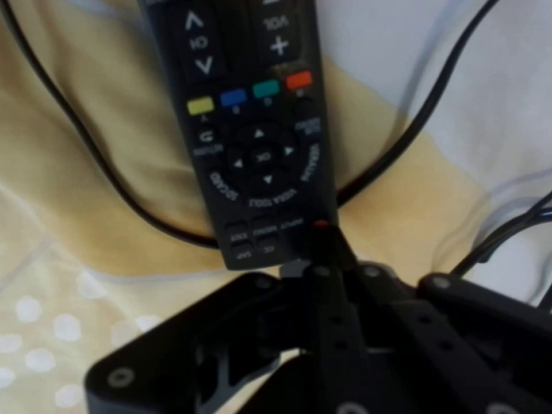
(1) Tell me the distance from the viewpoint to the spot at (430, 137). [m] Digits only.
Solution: 0.172
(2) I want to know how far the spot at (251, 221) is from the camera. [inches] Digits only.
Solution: 6.2
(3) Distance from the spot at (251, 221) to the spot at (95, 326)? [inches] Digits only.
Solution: 3.7
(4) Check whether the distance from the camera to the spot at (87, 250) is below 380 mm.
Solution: yep
